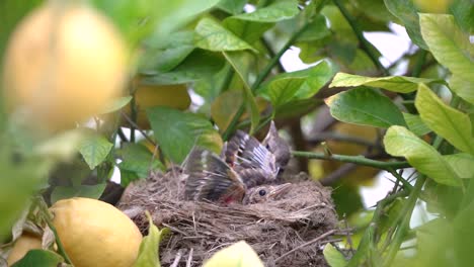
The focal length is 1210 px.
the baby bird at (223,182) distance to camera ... 104.2 centimetres
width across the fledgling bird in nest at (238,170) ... 5.9 centimetres
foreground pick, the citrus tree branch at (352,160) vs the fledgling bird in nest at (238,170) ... the citrus tree branch
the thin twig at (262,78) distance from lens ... 105.0 centimetres
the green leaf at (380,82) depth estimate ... 86.0 centimetres
